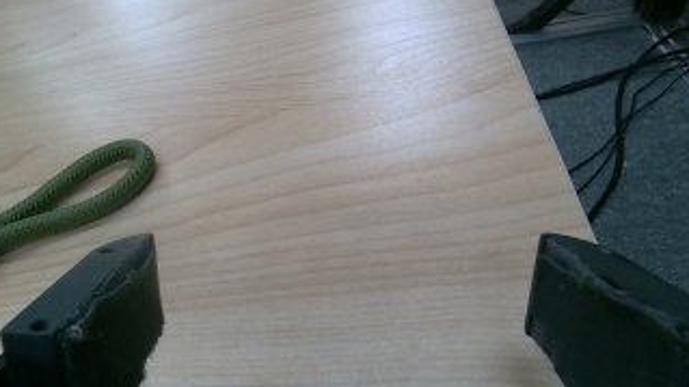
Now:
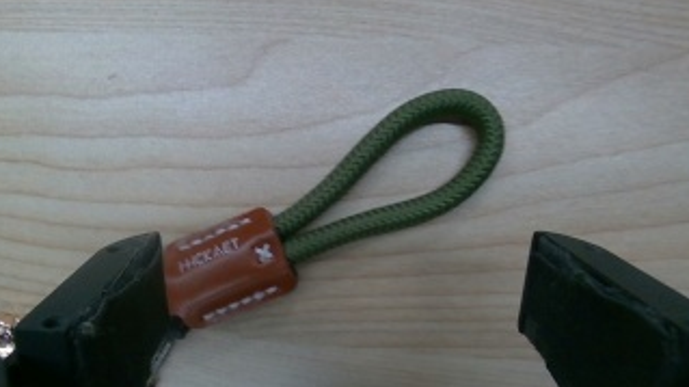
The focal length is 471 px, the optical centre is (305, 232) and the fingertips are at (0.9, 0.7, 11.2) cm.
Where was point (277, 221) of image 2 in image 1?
out of view
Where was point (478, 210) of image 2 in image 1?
[136, 212]
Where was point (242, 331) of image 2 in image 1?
out of view
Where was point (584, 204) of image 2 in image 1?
[213, 195]
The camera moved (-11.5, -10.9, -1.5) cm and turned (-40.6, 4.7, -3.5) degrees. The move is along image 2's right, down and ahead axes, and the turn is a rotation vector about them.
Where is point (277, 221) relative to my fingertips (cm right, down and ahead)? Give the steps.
Match in image 1: out of view, so can't triangulate
Depth ~ 12.7 cm
Right of the camera = (x - centre x) * depth / focal length = (277 - 305) * 12.7 / 471 = -0.8 cm
Down from the camera = (y - centre y) * depth / focal length = (221 - 232) * 12.7 / 471 = -0.3 cm
Offset = (right, down, depth) - fingertips = (-0.8, -0.3, 12.7) - (0.9, 0.7, 11.2) = (-1.7, -1.0, 1.5) cm
Between the fingers? no
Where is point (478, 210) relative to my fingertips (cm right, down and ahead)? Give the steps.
Match in image 1: (136, 212)
Lens distortion: small
With the camera's turn undone = (136, 212) rotated by (40.6, -4.7, 3.5) degrees = (28, -239)
Shift in x = 28 - 478 = -450 px
Pixels from centre = 28 - 305 = -277 px
Depth = (focal length * move right - pixels from centre * move ahead) / shift = (471 * (-11.5) - (-277) * (-1.5)) / (-450) = (-5416.5 - 415.5) / (-450) = -5832 / (-450) = 13.0 cm
Right of the camera = (x - centre x) * depth / focal length = (478 - 305) * 13.0 / 471 = 4.8 cm
Down from the camera = (y - centre y) * depth / focal length = (210 - 232) * 13.0 / 471 = -0.6 cm
Offset = (right, down, depth) - fingertips = (4.8, -0.6, 13.0) - (0.9, 0.7, 11.2) = (3.9, -1.3, 1.8) cm
Between the fingers? no
